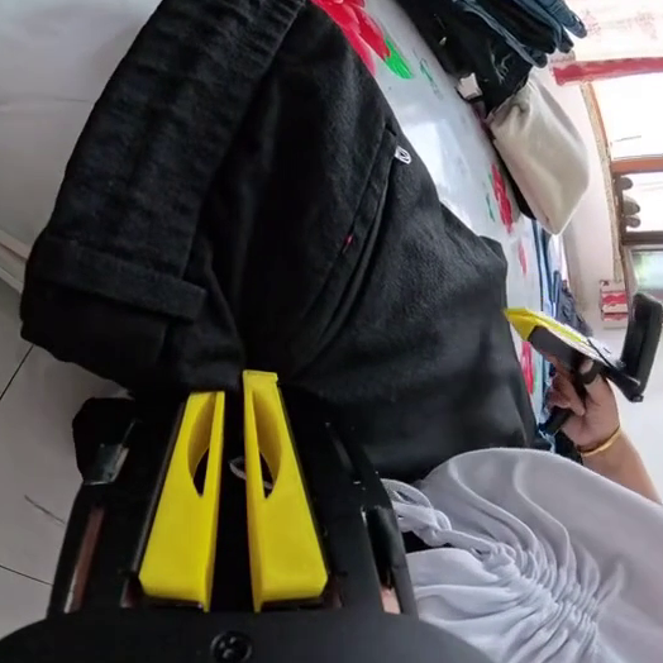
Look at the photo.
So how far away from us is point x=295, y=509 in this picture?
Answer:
72 millimetres
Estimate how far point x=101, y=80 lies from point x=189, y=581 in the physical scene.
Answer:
181 millimetres
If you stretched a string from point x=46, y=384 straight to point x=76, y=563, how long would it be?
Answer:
875 millimetres
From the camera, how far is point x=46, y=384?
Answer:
655 millimetres
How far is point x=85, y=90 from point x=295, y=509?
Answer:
173 millimetres
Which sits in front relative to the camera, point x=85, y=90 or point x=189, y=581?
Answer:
Point x=189, y=581
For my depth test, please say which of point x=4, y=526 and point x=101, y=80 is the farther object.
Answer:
Point x=4, y=526
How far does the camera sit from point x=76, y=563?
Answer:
47 millimetres
